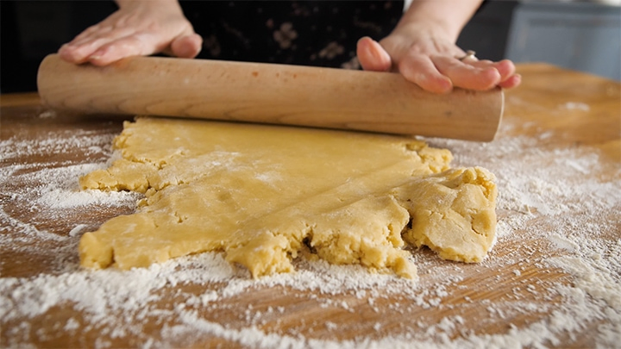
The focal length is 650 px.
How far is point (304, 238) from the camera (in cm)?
44.5
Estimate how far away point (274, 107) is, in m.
0.59
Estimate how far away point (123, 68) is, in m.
0.60
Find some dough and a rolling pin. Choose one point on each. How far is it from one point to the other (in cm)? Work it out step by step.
Dough: pixel (286, 196), depth ≈ 48.4 cm
Rolling pin: pixel (268, 96), depth ≈ 58.7 cm
Difference across the image ≈ 9.0 cm
Depth difference = 58.7 - 48.4 = 10.3 cm
Total distance = √(difference across the image² + depth difference²) = √(9.0² + 10.3²) = 13.7 cm
